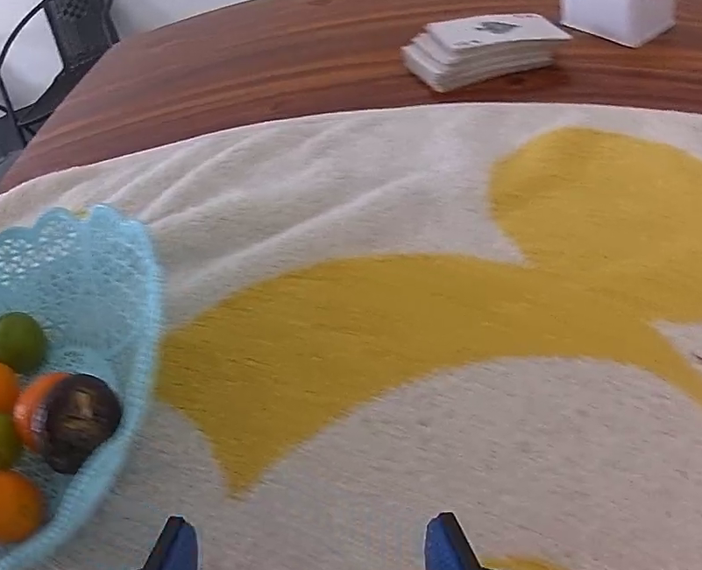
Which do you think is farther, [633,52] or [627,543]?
[633,52]

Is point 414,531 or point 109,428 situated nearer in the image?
point 414,531

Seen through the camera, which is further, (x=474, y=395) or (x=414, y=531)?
(x=474, y=395)

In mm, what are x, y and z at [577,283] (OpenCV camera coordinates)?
(100, -4, 225)

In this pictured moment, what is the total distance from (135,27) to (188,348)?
2068 millimetres

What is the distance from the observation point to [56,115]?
550 millimetres

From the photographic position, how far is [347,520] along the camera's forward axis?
17.7 centimetres

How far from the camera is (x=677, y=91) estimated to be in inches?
12.74

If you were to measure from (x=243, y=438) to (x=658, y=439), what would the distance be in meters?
0.164

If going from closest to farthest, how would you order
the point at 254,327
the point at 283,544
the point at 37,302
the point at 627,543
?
1. the point at 627,543
2. the point at 283,544
3. the point at 254,327
4. the point at 37,302

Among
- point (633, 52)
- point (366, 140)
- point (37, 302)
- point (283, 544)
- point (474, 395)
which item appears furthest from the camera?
point (633, 52)

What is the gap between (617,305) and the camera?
0.702ft

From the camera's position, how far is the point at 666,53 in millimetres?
364

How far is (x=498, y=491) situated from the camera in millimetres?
174

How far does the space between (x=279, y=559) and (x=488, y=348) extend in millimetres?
116

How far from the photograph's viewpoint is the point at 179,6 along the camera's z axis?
5.820 feet

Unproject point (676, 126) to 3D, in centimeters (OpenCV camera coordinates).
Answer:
(20.5, -11.0, 28.9)

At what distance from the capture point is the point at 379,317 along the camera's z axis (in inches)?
9.27

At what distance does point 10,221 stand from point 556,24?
49.7 centimetres

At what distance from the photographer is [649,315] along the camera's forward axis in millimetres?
207

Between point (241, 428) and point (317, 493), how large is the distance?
4.5cm

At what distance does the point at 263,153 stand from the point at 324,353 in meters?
0.165

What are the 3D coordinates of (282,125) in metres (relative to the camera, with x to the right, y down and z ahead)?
(-0.045, -0.111, 0.359)
